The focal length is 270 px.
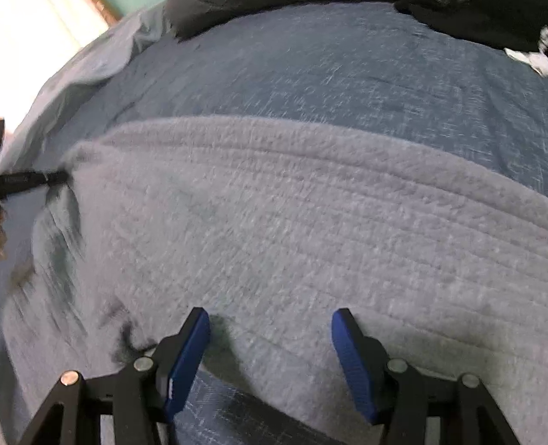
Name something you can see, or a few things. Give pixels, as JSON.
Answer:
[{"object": "bright curtain", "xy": [13, 28]}]

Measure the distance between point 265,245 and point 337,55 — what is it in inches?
11.08

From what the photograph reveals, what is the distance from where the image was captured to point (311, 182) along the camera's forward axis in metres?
0.169

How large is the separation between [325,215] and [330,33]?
1.185ft

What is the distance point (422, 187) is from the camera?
0.148m

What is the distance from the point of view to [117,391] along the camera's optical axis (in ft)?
0.182

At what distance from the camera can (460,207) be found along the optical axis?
135 millimetres

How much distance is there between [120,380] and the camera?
6.0 cm

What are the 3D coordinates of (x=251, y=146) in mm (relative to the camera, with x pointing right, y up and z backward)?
(-18, 61, -205)

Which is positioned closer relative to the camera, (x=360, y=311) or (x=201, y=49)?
(x=360, y=311)

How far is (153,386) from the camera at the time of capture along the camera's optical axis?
0.065m

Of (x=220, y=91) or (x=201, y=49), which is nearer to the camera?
(x=220, y=91)

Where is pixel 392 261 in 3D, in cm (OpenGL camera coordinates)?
(6.3, -2.0, -13.0)

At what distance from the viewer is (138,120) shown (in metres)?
0.373

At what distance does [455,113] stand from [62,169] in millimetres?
490

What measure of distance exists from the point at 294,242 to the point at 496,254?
12.5cm

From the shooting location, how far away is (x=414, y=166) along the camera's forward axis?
15.1cm

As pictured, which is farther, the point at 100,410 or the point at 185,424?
the point at 185,424
